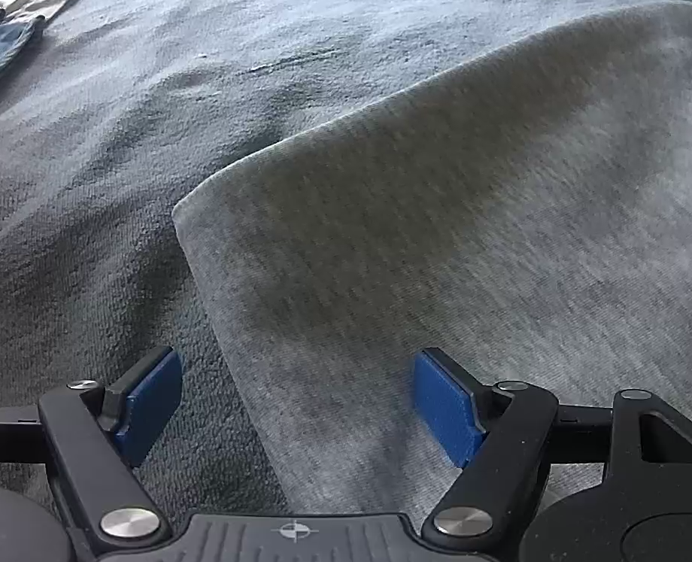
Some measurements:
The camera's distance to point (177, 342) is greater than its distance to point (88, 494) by 116 millimetres.
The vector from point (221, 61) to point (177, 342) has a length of 184 millimetres.
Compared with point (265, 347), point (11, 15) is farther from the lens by 234 millimetres.
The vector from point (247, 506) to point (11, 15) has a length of 462 millimetres.
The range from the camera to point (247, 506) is 145 millimetres.
